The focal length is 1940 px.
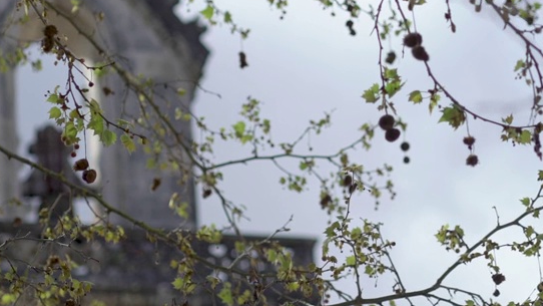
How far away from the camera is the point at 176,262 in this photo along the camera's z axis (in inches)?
350

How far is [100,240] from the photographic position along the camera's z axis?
70.1ft

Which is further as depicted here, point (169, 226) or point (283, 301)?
point (169, 226)

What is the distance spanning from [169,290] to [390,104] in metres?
13.9

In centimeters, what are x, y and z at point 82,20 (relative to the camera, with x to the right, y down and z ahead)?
(-232, -163, 2382)

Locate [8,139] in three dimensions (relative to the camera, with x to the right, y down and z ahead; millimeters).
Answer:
(-3134, -155, 23103)

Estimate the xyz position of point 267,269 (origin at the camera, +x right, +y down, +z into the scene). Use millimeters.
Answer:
(-28, 937, 15615)

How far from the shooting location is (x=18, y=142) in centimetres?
2365

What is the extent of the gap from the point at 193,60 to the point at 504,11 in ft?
61.5

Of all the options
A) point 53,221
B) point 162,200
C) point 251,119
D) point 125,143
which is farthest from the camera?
point 162,200

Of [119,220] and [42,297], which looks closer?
[42,297]

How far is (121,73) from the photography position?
9.99m

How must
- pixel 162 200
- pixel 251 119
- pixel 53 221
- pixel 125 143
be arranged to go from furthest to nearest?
1. pixel 162 200
2. pixel 53 221
3. pixel 251 119
4. pixel 125 143

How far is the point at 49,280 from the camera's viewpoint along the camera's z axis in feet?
27.7

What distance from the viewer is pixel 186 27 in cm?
2487

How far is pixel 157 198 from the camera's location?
2333 centimetres

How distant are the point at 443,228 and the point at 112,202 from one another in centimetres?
1456

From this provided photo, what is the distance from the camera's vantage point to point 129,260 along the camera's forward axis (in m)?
21.8

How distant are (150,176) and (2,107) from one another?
2.00 meters

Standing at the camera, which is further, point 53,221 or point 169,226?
point 169,226

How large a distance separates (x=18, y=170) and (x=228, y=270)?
1557cm

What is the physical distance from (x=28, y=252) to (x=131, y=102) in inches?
86.7

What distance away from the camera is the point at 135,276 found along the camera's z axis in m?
21.7
